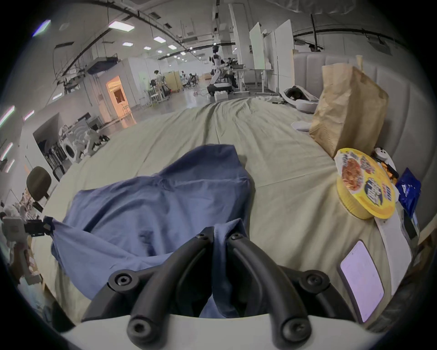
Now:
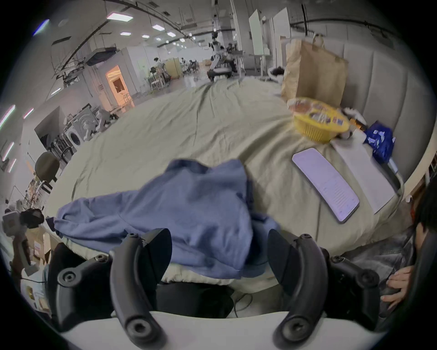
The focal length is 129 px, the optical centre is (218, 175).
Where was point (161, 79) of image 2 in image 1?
[161, 92]
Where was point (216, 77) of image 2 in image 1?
[216, 92]
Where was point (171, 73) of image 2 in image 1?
[171, 86]
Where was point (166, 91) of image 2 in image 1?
[166, 105]
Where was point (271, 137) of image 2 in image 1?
[316, 228]
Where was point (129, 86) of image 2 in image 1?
[129, 97]
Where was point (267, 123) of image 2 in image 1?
[307, 193]
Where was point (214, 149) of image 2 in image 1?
hidden
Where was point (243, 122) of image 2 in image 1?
[274, 193]
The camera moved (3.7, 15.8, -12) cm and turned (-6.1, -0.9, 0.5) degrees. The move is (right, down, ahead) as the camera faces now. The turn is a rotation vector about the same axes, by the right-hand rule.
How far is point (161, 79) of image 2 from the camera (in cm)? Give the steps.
Match in image 1: (161, 92)
Lens distortion: too large to triangulate
Depth ≈ 425.4 cm
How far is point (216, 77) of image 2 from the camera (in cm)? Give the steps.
Match in image 1: (216, 92)
Lens distortion: too large to triangulate
Depth ≈ 289.1 cm
